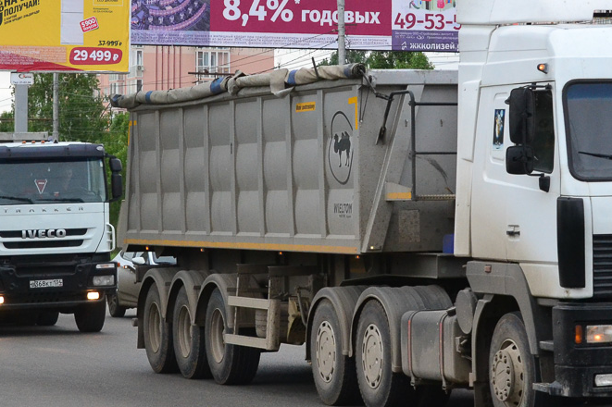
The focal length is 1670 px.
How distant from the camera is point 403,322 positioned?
13356 millimetres

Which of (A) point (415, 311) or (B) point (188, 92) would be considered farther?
(B) point (188, 92)

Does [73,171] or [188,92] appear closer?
[188,92]

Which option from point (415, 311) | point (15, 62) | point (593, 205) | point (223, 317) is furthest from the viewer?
point (15, 62)

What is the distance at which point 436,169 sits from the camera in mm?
13538

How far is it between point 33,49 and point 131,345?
72.3ft

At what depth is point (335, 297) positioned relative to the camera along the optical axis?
1450 cm

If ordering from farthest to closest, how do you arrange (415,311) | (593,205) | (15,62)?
(15,62)
(415,311)
(593,205)

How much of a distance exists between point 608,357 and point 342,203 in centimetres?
358

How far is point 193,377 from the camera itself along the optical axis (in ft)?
58.6

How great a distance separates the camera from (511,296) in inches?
475

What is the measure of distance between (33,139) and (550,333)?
18.1 metres

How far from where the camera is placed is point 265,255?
16.4m

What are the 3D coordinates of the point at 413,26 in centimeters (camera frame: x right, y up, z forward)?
(313, 517, 4846)

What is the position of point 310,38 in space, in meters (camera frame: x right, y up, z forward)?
(0.13, 4.70, 47.40)

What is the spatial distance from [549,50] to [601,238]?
1.43 m

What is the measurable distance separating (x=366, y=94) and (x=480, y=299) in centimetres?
234

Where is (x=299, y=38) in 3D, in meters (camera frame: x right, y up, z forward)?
(-0.19, 4.68, 47.13)

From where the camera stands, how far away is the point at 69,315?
3291cm

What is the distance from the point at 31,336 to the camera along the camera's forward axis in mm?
26010

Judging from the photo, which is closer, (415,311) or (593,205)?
(593,205)

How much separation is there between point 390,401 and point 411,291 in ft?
3.07

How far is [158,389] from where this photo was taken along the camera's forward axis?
1667cm
